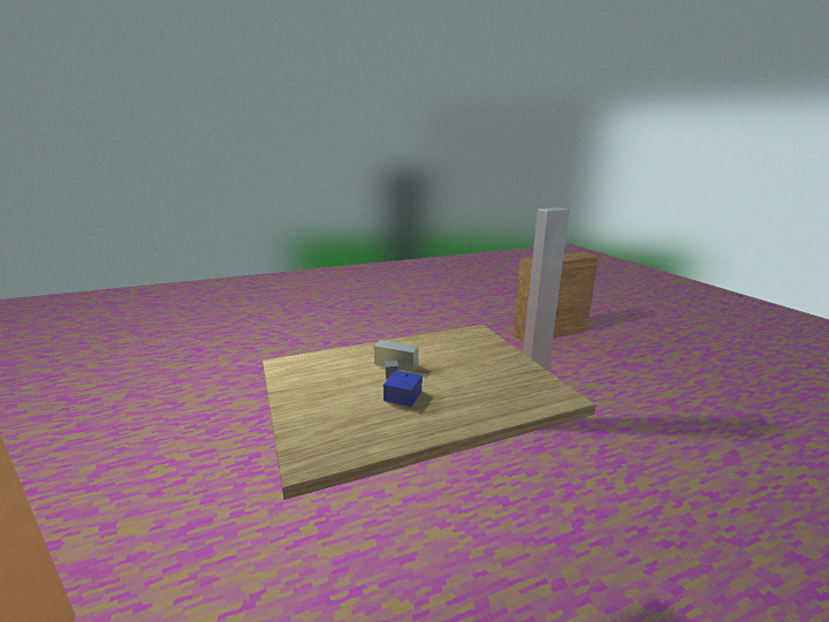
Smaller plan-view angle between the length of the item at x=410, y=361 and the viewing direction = 69°
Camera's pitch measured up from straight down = 69°
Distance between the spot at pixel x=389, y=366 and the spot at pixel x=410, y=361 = 66 millimeters
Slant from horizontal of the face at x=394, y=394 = 90°
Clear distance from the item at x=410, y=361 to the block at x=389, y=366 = 19 millimeters
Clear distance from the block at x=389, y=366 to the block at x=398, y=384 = 36 millimeters
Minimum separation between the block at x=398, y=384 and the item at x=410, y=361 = 82 millimeters
